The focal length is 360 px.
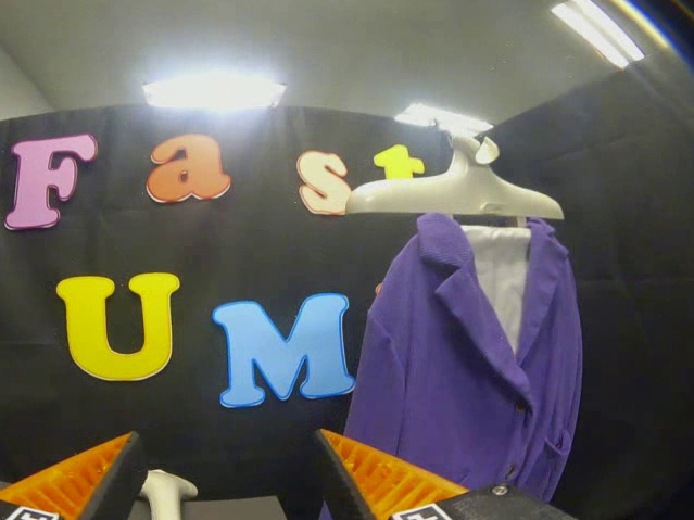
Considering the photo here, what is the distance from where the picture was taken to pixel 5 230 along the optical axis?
0.57 metres

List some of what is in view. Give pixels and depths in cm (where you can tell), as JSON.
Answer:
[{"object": "pale hanger", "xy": [457, 197]}, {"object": "steamer handle", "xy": [167, 517], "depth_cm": 26.9}, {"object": "purple coat", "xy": [463, 370], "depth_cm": 37.6}, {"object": "white panel", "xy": [501, 278], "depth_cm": 43.6}]

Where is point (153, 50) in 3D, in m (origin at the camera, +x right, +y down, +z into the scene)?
(-1.061, -1.605, 1.667)

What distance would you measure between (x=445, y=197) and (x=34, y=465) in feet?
3.56

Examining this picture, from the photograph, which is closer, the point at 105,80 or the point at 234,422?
the point at 234,422

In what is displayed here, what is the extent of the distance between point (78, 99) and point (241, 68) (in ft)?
4.20

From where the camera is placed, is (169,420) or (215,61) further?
(215,61)

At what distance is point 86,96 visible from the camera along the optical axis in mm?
1875

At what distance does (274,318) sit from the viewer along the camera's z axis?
87.4 centimetres

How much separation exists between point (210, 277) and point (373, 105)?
291.6 centimetres

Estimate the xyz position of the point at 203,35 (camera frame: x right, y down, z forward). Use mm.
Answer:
(-712, -1640, 1671)

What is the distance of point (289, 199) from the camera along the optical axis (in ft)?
3.14

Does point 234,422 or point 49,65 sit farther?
point 49,65

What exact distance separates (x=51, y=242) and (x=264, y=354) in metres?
0.63

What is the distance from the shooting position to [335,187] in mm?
1029

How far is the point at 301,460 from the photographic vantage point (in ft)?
2.72

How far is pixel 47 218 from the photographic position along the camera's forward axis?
63.5 centimetres

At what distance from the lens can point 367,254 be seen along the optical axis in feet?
3.31
